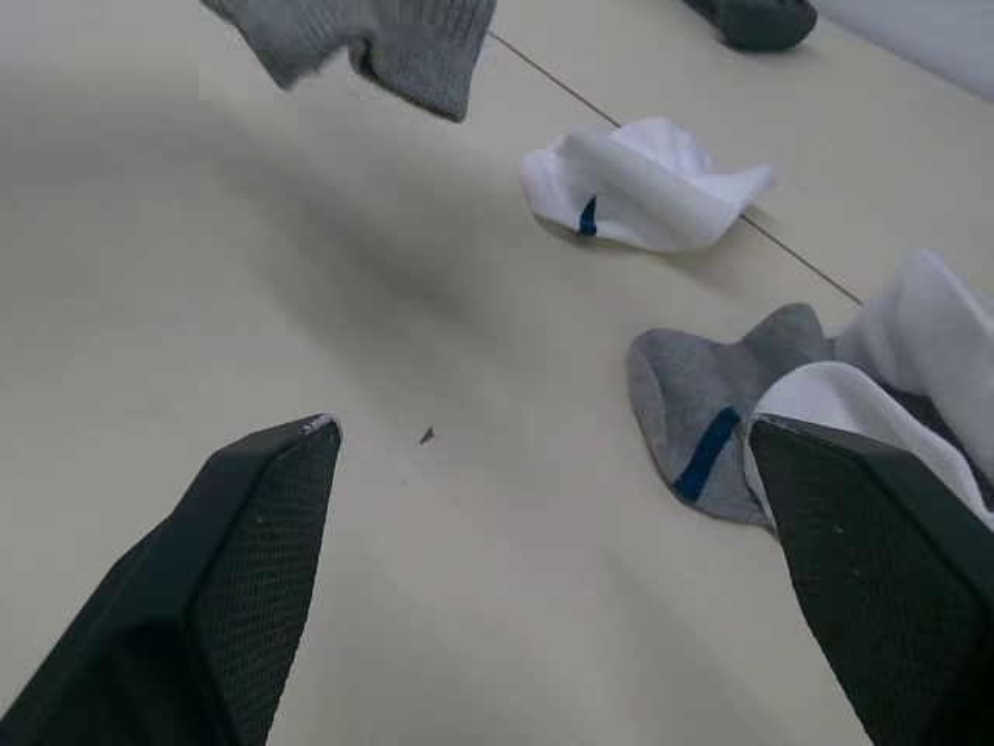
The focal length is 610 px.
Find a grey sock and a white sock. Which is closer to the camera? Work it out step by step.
Grey sock: pixel (695, 387), depth ≈ 21.7 cm
White sock: pixel (637, 185), depth ≈ 27.8 cm
Comparison: 21.7 < 27.8
Answer: grey sock
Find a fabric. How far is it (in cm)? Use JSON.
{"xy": [415, 47], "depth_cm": 16.3}
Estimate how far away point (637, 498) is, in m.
0.197
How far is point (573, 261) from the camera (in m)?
0.272
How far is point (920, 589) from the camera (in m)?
0.063
